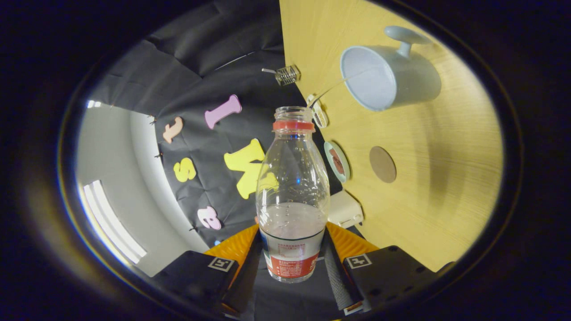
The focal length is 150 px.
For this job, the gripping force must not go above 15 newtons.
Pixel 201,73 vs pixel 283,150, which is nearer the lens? pixel 283,150
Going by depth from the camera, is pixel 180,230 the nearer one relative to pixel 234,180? no
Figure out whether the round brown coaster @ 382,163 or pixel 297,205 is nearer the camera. pixel 297,205
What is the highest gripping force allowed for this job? The highest gripping force allowed is 15 newtons.
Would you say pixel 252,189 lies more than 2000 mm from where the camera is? no
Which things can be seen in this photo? In view are a clear bottle, a light blue-grey mug, a round brown disc, a metal coil-like item, an oval item with a red patch, colourful letter shapes and the gripper's jaws.
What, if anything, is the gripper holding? The gripper is holding a clear bottle with a red ring around its neck.
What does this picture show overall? A fisheye view shows a gripper holding a clear bottle with a red ring at its neck, with a light blue-grey mug on a wood-look surface and colourful letter shapes on a black covering.
